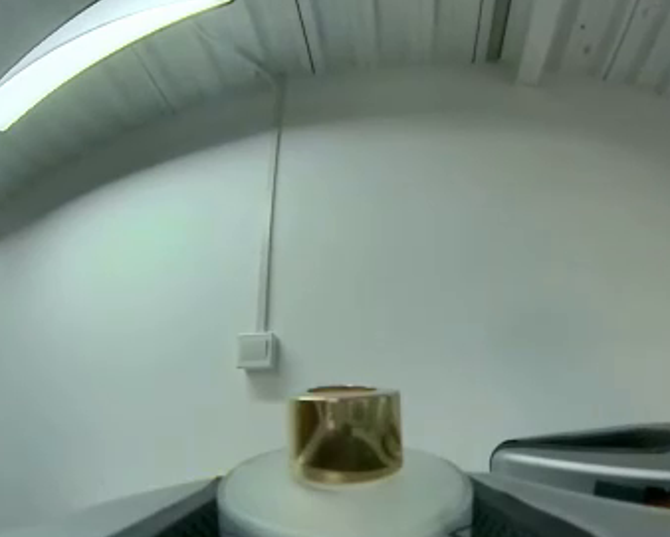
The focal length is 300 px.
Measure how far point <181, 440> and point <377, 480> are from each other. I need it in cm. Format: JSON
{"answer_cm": 79.3}
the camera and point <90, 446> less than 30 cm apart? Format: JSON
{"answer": false}
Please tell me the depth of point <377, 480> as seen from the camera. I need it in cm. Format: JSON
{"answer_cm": 6.4}
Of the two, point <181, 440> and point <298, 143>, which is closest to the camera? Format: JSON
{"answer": "point <181, 440>"}
